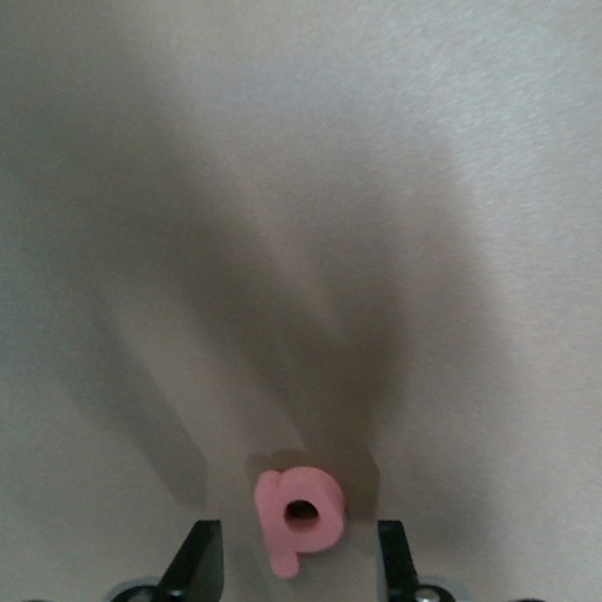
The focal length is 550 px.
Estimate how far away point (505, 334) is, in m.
0.146
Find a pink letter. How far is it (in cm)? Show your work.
Pixel: (297, 500)
Opposite edges: (292, 469), (312, 552)
Apparent size = sqrt((312 - 292)^2 + (552 - 469)^2) = 85 px
Real size ≈ 2.6 cm
Distance = focal length * real size / apparent size = 550 * 2.6 / 85 = 16.8 cm
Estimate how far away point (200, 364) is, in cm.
15.5
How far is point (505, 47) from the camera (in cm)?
12.6
